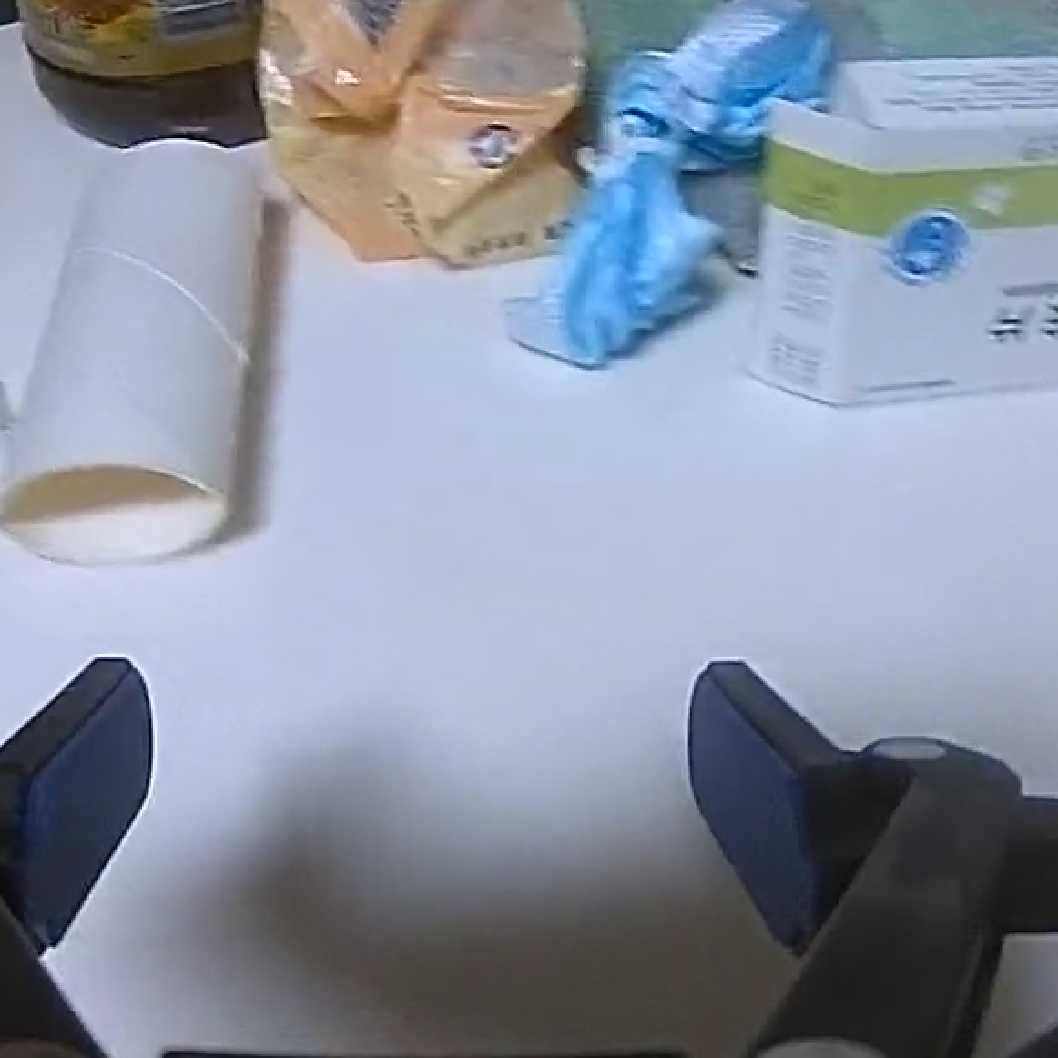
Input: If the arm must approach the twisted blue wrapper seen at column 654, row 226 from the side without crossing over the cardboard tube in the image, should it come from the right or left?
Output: right
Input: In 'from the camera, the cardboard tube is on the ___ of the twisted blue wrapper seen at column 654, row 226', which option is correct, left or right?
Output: left
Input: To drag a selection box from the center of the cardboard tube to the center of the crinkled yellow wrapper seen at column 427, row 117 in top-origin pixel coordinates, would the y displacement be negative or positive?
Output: negative
